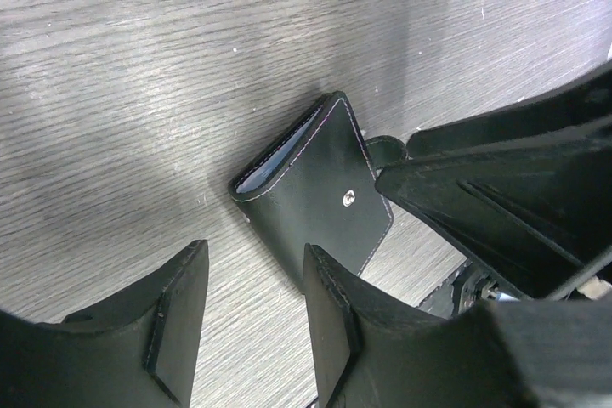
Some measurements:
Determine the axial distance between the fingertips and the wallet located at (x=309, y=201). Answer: Roughly 31 millimetres
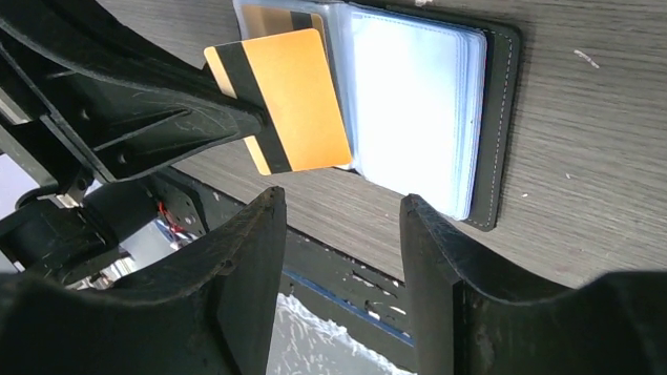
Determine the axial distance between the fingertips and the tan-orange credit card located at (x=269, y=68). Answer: Roughly 82 millimetres
